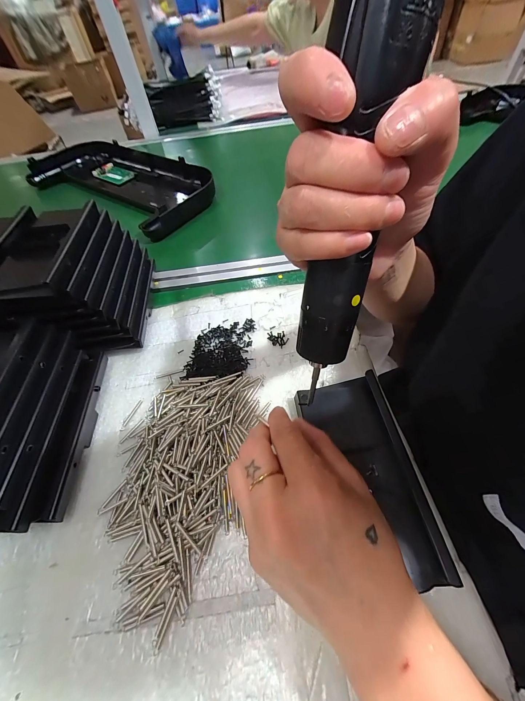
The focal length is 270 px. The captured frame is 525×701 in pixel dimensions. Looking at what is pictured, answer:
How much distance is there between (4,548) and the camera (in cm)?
23.0

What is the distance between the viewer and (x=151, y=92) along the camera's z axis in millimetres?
807

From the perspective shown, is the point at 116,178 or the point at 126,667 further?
the point at 116,178

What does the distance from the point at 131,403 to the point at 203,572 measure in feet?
0.584

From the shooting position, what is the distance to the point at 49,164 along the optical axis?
2.188 feet

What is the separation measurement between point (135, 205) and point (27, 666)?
0.667 meters

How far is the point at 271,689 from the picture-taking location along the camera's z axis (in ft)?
0.579

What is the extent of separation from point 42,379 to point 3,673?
0.215 meters

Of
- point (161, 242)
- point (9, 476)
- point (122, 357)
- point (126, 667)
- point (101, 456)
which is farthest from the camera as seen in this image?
point (161, 242)

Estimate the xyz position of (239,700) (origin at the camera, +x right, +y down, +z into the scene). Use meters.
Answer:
(-0.015, 0.228, 0.174)

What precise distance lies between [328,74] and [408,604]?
0.728 ft

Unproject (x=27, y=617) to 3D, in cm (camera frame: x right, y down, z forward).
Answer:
(-18.1, 20.5, 20.6)

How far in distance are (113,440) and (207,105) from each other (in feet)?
3.238

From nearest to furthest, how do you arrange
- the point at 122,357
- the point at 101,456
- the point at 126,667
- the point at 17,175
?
the point at 126,667, the point at 101,456, the point at 122,357, the point at 17,175

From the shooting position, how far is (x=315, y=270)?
0.456 ft

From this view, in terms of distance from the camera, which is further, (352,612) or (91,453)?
(91,453)

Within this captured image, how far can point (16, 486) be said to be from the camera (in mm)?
218

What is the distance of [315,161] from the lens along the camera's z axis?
111 mm

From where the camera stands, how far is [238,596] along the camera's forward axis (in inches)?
8.03

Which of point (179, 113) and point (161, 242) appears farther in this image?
point (179, 113)

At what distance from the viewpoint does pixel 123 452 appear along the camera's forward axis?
27.2 centimetres

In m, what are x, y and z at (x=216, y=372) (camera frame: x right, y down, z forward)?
(-0.053, 0.025, 0.308)

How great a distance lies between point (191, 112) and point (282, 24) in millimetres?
633
